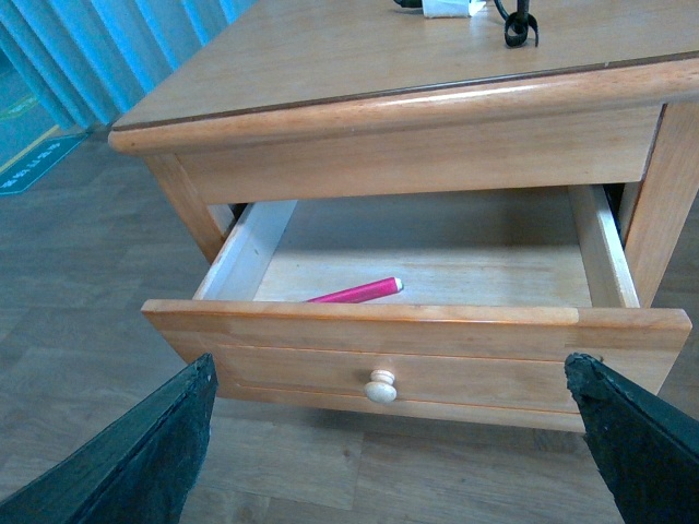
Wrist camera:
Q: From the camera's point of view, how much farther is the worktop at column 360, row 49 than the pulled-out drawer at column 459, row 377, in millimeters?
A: Approx. 56 millimeters
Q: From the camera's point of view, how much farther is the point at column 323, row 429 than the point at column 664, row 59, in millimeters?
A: Approx. 425 millimeters
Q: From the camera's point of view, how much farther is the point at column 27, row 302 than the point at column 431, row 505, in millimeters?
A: Approx. 524 millimeters
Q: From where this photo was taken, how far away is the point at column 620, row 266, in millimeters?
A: Approx. 314 millimeters
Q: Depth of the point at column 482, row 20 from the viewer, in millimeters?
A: Approx. 357 millimeters
